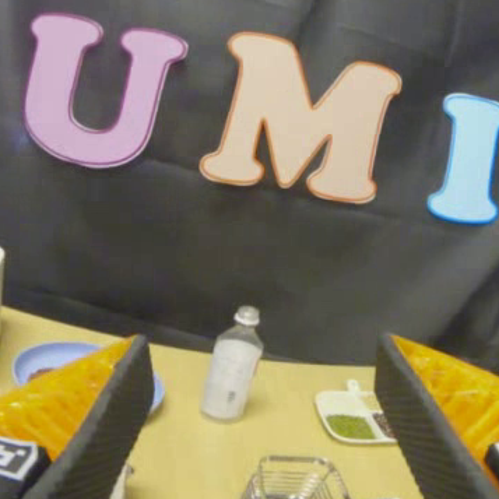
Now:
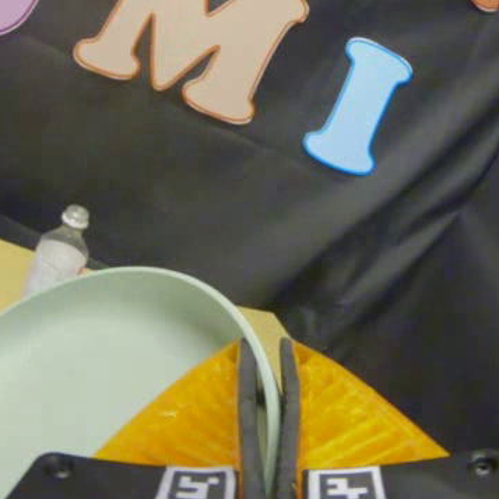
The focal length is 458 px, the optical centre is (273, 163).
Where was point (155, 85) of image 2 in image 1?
[281, 184]
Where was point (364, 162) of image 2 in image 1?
[487, 210]
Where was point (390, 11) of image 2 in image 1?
[473, 61]
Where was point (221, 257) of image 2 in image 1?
[373, 327]
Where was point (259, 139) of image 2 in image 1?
[385, 211]
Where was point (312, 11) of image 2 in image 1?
[405, 81]
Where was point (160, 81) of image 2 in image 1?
[284, 179]
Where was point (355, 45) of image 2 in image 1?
[451, 102]
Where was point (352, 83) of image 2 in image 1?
[459, 138]
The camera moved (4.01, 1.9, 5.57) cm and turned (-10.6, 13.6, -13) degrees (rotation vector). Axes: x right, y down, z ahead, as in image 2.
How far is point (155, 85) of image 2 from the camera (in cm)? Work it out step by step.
Same point in image 1: (281, 184)
Lens distortion: too large to triangulate
Depth ~ 81.9 cm
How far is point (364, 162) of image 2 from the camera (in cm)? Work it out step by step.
Same point in image 1: (487, 210)
Lens distortion: too large to triangulate
Depth ~ 101.1 cm
